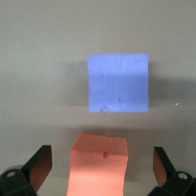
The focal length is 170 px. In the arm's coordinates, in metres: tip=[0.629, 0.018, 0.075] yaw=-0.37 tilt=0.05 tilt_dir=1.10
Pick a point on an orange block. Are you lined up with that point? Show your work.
Orange block: pixel (99, 166)
Where the gripper would land: (105, 138)
Gap right in the image ≈ -0.006 m
Gap up in the image ≈ -0.018 m
Image right, in the arm's axes = (cos(yaw), sin(yaw)) = (cos(-0.37), sin(-0.37)) = (0.932, -0.362)
Image up, in the arm's axes = (-sin(yaw), cos(yaw)) = (0.362, 0.932)
Move = gap right × image right + gap up × image up = -0.006 × (0.932, -0.362) + (-0.018) × (0.362, 0.932) = (-0.012, -0.015) m
Goal = tip + move = (0.629, 0.018) + (-0.012, -0.015) = (0.617, 0.003) m
Distance to move = √((-0.012)² + (-0.015)²) = 0.019 m
Lined up (within 0.02 m)? 0.019 < 0.02, so yes
